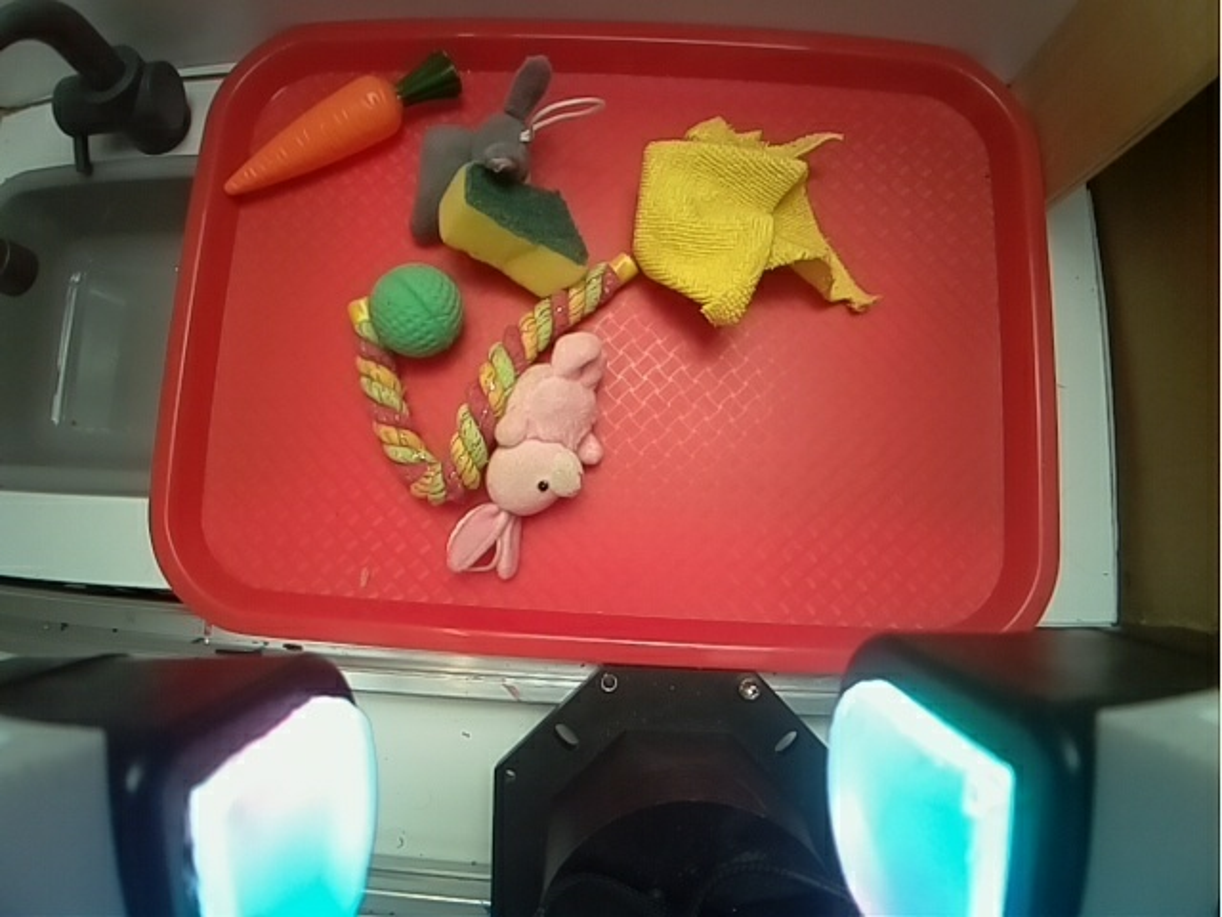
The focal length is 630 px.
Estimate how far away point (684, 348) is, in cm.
28.8
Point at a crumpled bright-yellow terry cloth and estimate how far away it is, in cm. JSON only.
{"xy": [722, 228], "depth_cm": 26.4}
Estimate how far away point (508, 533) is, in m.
0.274
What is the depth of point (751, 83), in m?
0.301
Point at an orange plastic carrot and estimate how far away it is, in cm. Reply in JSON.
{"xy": [317, 132], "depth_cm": 29.1}
